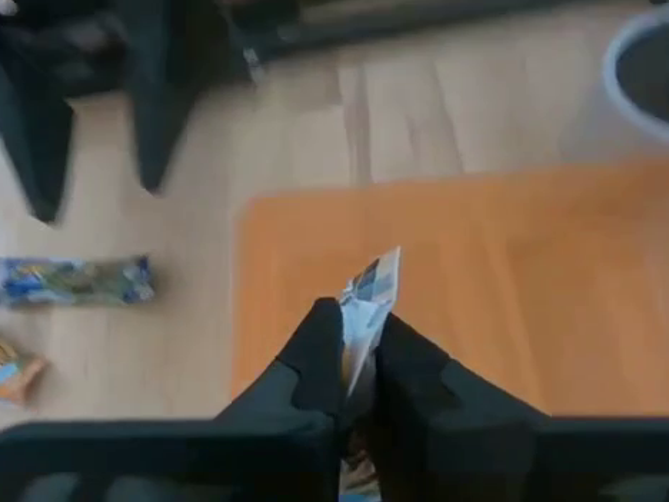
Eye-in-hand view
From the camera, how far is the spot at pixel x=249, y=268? ~32.9 cm.
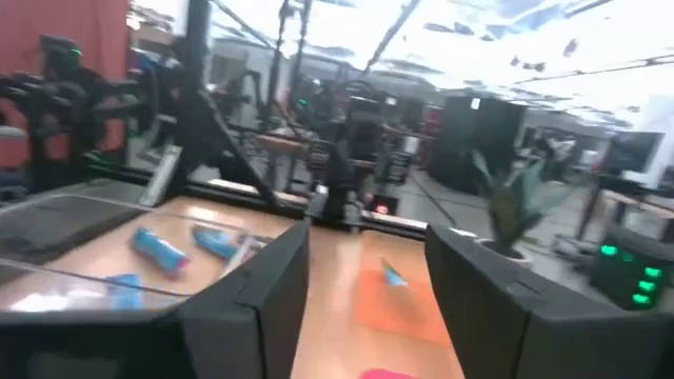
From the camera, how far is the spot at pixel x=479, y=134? ~421.1 cm.
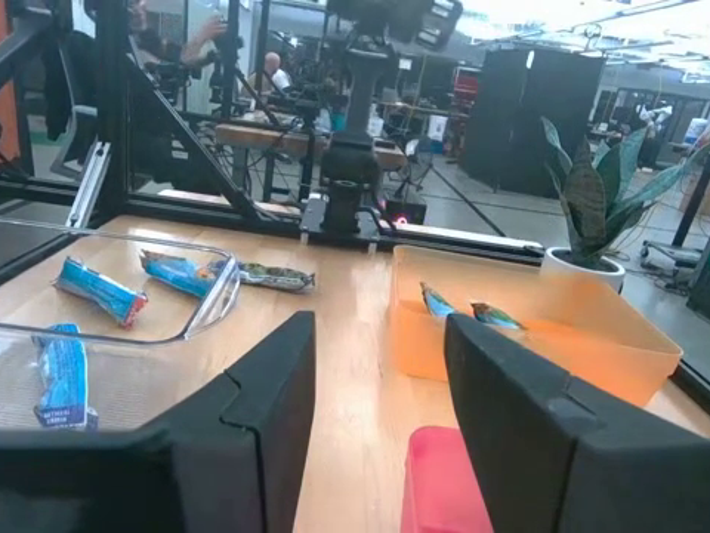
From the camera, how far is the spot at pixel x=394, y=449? ~35.4 cm.
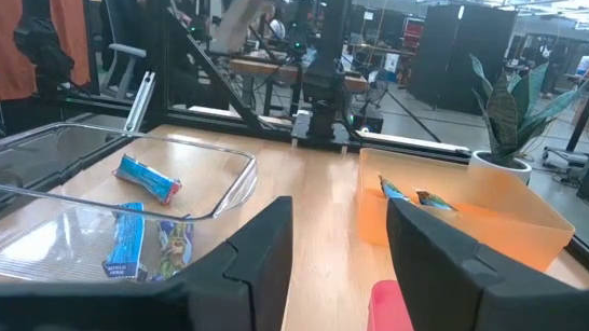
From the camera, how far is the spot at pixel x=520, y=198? ~50.4 cm.
